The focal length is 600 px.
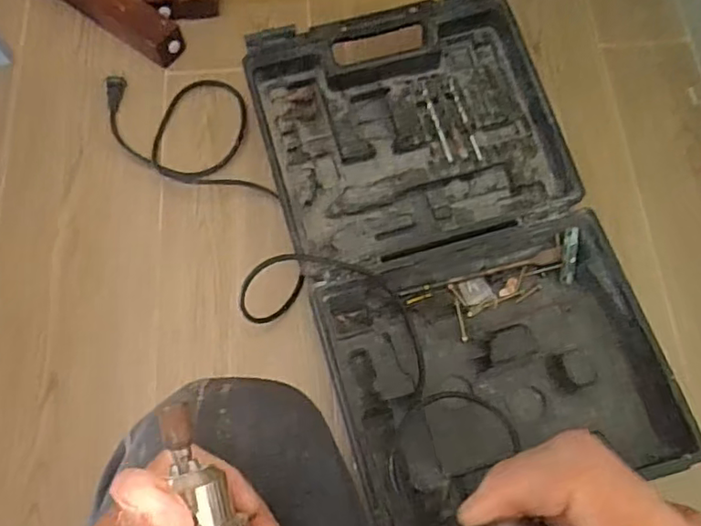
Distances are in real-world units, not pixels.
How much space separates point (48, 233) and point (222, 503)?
621mm

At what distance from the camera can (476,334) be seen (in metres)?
0.698

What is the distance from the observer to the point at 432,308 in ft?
2.272

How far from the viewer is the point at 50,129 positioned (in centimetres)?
80.8

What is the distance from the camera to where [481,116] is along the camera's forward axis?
0.763 meters

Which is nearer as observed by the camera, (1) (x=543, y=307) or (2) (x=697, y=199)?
(1) (x=543, y=307)

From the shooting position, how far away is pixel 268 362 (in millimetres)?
690

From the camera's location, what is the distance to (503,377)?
0.672 m

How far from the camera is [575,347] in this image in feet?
2.170

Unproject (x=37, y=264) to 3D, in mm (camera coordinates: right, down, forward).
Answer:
(-384, 2, 740)

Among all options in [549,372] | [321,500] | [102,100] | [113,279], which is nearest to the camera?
[321,500]

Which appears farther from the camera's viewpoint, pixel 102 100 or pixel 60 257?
pixel 102 100

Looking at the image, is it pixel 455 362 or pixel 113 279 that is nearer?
pixel 455 362

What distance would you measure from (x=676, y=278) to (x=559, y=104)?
28.1 cm

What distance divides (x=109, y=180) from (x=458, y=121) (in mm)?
455

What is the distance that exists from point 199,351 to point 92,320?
0.442 ft

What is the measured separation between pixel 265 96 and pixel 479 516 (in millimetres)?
644

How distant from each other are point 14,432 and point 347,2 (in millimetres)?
712

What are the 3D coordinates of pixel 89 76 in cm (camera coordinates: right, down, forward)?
(-36.1, -25.8, 83.4)

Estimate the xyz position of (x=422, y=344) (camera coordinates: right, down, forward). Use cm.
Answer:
(8.0, 9.1, 67.3)

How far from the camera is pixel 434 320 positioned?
69.0 cm

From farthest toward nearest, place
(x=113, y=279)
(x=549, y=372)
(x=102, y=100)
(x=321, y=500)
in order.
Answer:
(x=102, y=100)
(x=113, y=279)
(x=549, y=372)
(x=321, y=500)

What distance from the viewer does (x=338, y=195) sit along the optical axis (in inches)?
29.31
